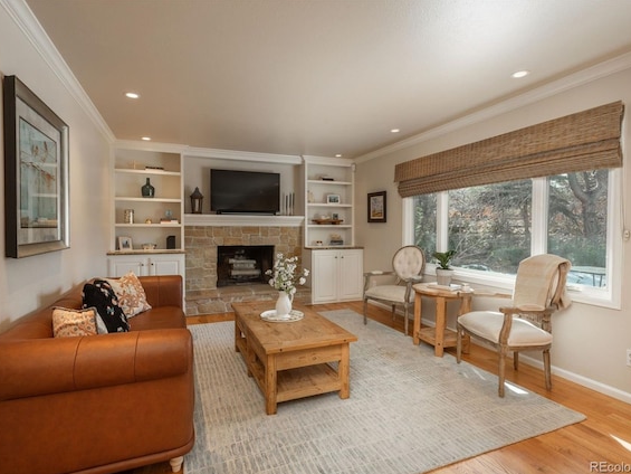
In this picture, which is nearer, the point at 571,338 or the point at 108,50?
the point at 108,50

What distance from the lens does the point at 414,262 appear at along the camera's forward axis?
13.7ft

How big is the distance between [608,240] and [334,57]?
2450 millimetres

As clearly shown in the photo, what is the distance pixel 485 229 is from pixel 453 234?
1.42 feet

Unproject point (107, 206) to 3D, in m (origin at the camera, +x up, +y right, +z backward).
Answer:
(0.40, -2.72, -4.12)

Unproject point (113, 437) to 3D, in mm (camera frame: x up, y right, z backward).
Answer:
(-904, -913, -1421)

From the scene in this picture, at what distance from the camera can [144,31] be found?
1943 millimetres

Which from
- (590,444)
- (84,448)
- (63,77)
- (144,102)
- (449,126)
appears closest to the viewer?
(84,448)

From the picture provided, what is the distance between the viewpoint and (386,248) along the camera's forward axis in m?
4.95

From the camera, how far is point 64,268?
7.95 feet

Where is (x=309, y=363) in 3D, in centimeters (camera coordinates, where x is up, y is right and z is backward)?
(-88, -4, -222)

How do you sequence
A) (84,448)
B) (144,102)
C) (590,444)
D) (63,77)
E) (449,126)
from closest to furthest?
(84,448) < (590,444) < (63,77) < (144,102) < (449,126)

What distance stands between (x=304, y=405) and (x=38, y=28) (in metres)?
2.89

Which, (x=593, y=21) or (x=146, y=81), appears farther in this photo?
(x=146, y=81)

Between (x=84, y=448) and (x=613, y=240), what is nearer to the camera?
(x=84, y=448)

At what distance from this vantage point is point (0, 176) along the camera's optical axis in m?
1.55

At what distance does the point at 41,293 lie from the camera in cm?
202

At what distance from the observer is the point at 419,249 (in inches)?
165

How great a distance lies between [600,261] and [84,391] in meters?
3.48

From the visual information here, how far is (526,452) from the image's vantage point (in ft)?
5.92

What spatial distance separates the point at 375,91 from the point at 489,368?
2626mm

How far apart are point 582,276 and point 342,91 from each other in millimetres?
2524

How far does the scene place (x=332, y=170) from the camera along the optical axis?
19.5 ft
